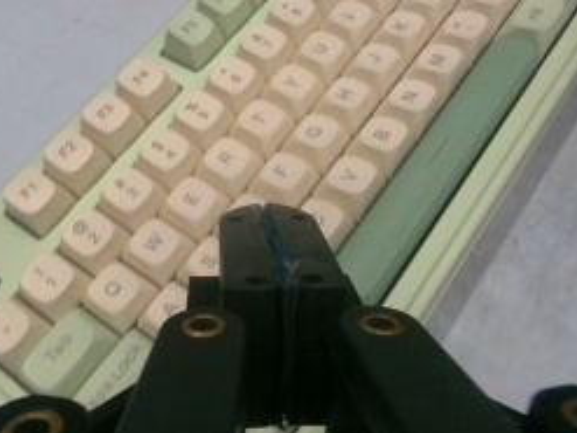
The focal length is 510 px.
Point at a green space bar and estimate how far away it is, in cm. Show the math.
Pixel: (381, 244)
Endpoints: (416, 148), (462, 180)
Size in the image = √((462 - 416)² + (180 - 148)²) = 56 px
Actual size ≈ 1.7 cm
Distance from the camera = focal length · actual size / size in the image = 510 · 1.7 / 56 = 15.5 cm
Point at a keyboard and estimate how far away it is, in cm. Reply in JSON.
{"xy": [358, 111], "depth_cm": 17.0}
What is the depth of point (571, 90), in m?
0.180
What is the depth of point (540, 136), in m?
0.186
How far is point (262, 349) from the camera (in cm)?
8.7
